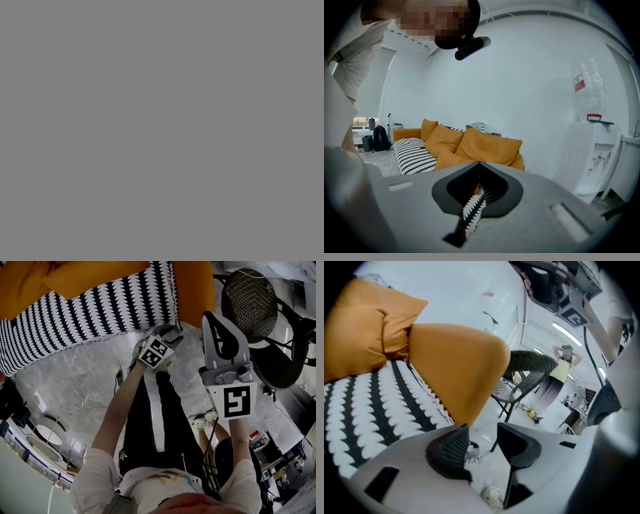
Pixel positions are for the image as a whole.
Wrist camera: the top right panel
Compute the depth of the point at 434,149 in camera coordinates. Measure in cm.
about 67.9 cm
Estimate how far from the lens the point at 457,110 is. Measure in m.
about 0.722 m
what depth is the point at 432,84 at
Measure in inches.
about 32.5 in
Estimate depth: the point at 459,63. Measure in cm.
about 57.4 cm
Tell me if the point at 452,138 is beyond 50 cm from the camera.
yes
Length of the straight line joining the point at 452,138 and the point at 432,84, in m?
about 0.802 m
